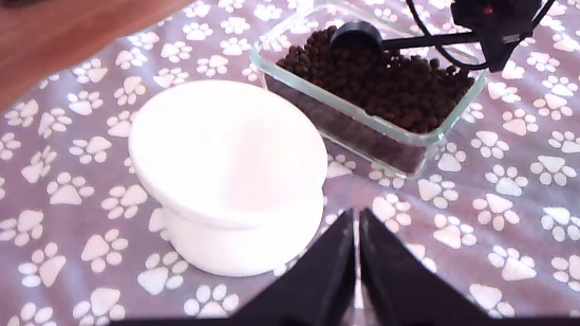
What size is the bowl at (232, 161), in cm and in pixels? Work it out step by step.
Actual span ≈ 14.7 cm
Opposite edges: (191, 82), (283, 264)
Apparent span = √((283 - 191)² + (264 - 82)²) = 204 px
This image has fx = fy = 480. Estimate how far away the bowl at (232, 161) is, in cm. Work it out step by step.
Distance = focal length × actual span / apparent span = 480 × 14.7 / 204 = 34.6 cm
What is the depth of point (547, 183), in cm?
39.5
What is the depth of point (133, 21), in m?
0.548
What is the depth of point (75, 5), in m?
0.566
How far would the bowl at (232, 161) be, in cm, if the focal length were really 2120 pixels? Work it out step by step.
Distance = focal length × actual span / apparent span = 2120 × 14.7 / 204 = 152.8 cm
